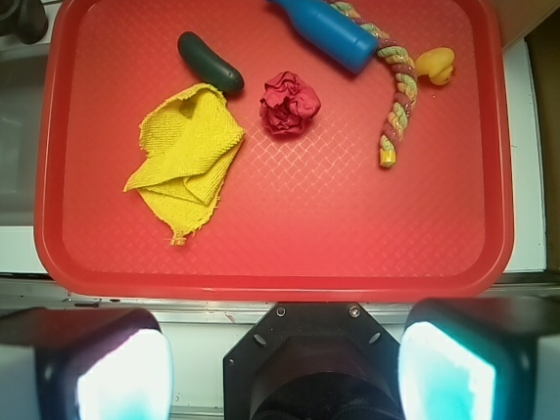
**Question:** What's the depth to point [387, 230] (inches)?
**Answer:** 10.4

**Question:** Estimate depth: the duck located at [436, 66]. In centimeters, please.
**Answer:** 25.7

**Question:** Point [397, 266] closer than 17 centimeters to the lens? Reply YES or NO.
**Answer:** NO.

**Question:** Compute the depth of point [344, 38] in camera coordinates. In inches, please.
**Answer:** 10.0

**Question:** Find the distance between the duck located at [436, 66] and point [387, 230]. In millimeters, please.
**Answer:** 139

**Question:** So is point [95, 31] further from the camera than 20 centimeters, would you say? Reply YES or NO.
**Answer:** YES.

